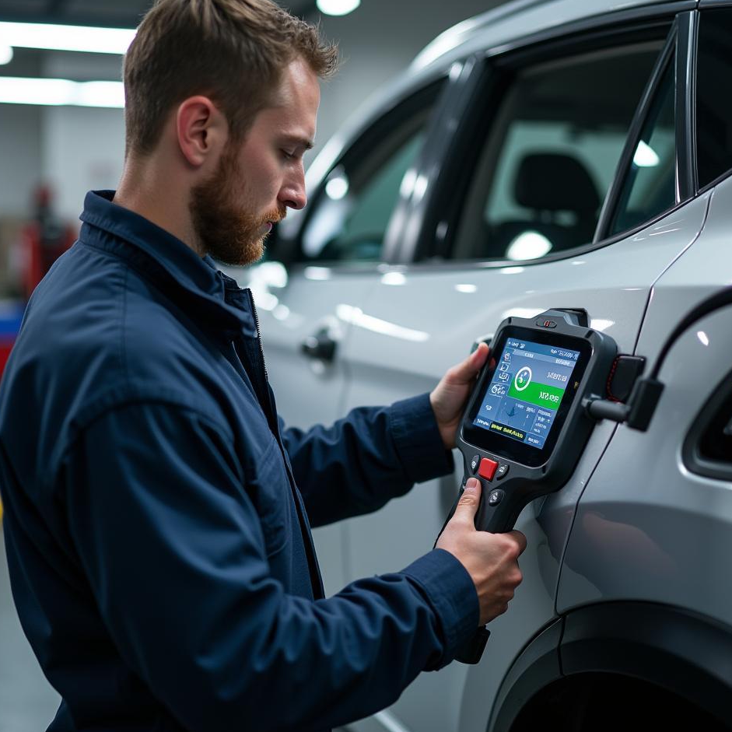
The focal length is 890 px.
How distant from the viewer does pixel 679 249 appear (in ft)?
3.70

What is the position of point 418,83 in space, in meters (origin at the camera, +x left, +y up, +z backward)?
(-0.13, 0.68, -2.15)

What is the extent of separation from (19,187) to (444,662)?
13146 millimetres

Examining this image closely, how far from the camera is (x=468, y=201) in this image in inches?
80.5

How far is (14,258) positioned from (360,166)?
9018 millimetres

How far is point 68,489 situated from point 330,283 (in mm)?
1279

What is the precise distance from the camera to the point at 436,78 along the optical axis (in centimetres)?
208

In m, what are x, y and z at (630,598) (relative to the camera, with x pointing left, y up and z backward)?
(-0.31, -0.27, -1.05)

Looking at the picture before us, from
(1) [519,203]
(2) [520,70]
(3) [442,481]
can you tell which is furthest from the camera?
(1) [519,203]

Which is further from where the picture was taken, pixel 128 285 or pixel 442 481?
pixel 442 481

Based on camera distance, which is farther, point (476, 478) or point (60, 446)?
point (476, 478)

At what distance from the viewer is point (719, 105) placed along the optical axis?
1.24 metres

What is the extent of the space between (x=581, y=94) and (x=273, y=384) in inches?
60.3

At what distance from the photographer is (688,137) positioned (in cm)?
124

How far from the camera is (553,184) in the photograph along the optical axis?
7.53ft

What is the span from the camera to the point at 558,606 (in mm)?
1167

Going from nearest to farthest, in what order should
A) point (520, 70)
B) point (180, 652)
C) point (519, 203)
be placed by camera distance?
point (180, 652) < point (520, 70) < point (519, 203)

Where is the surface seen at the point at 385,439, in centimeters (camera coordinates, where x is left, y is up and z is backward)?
(-3, -12, -151)

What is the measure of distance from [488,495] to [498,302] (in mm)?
368

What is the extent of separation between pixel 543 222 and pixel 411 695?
1177mm

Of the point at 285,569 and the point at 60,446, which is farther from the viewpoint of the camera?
the point at 285,569

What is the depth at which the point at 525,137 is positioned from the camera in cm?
780

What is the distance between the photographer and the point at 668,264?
111cm
